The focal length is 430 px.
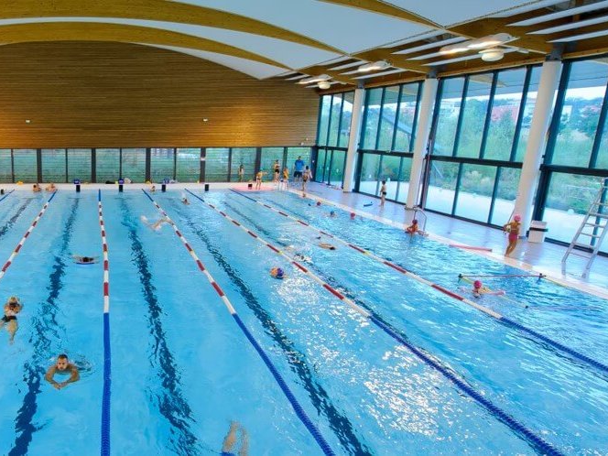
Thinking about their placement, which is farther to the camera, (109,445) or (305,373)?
(305,373)

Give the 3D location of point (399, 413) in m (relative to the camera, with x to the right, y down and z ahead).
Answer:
(0.95, 1.87, 4.45)

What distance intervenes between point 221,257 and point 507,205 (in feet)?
30.0

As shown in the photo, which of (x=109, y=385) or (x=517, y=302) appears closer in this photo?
(x=109, y=385)

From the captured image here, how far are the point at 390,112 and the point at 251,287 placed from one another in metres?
12.3

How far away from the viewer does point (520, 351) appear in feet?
19.6

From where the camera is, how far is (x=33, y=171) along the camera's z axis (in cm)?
1725

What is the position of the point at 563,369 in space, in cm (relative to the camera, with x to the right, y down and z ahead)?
(316, 173, 558)

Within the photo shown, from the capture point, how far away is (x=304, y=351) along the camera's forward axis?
18.2ft

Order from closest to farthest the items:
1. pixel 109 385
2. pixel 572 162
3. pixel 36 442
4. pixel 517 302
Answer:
1. pixel 36 442
2. pixel 109 385
3. pixel 517 302
4. pixel 572 162

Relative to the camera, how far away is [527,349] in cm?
602

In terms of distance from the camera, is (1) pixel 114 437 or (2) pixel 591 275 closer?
(1) pixel 114 437

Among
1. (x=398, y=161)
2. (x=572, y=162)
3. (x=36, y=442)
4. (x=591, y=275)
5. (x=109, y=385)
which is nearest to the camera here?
(x=36, y=442)

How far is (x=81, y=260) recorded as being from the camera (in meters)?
8.10

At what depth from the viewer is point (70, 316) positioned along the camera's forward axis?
597 centimetres

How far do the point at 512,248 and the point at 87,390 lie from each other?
8977 mm

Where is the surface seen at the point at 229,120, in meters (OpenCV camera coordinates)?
(-3.49, -4.99, 19.86)

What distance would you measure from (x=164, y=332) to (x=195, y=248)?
3992 millimetres

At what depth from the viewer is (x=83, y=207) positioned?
44.3 feet

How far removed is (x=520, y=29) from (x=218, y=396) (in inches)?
391

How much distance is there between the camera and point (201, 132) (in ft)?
63.8

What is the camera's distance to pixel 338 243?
10.8m

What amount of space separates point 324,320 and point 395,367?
1400mm
